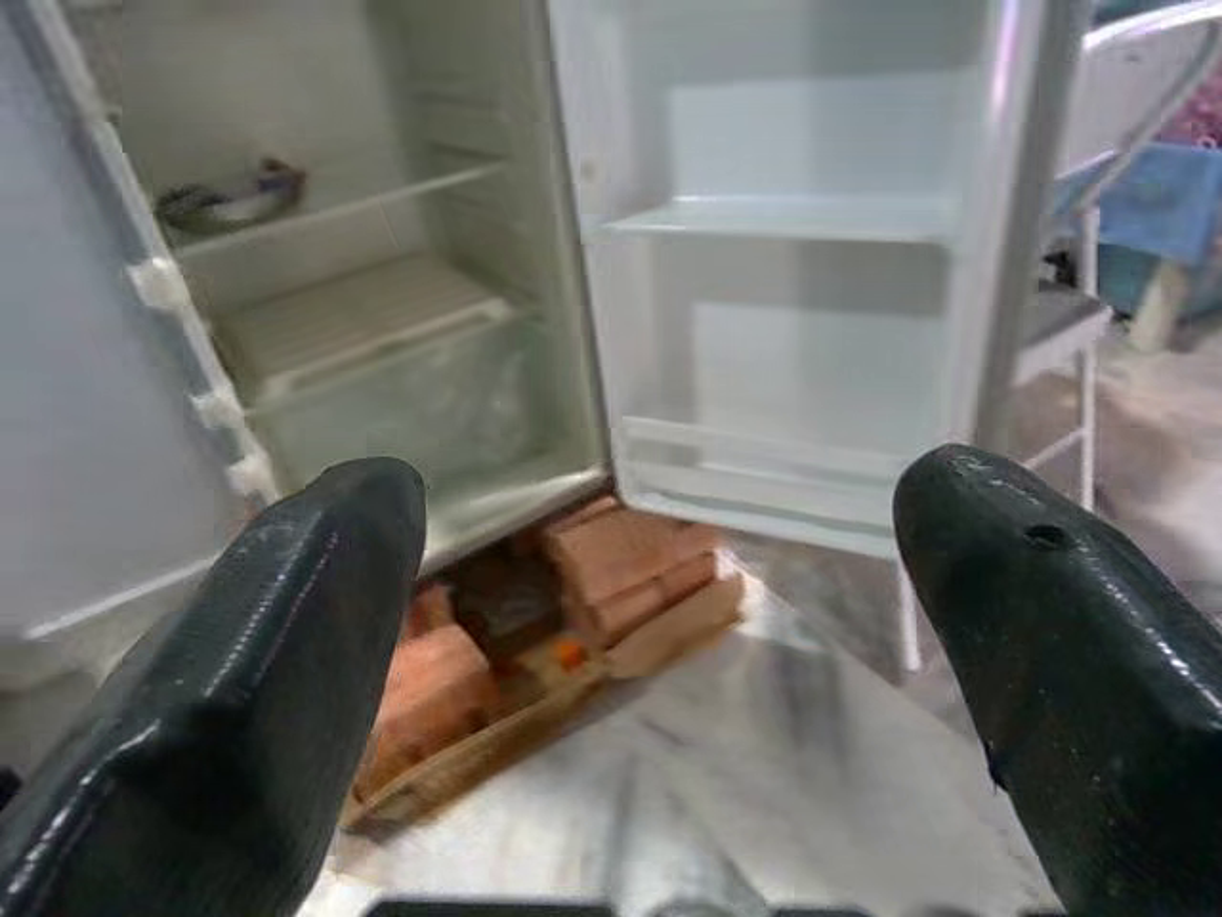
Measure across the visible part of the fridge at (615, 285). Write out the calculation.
Physical span ≈ 72.4 cm
Edges: (132, 285), (1032, 285)
Apparent span = 1032 - 132 = 900 px
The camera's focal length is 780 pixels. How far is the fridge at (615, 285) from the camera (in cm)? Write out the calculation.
Depth = focal length × physical span / apparent span = 780 × 72.4 / 900 = 62.7 cm
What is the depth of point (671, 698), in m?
0.983
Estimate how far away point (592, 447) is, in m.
1.006
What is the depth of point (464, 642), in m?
0.939
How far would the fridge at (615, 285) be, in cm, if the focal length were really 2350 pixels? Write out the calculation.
Depth = focal length × physical span / apparent span = 2350 × 72.4 / 900 = 189.0 cm
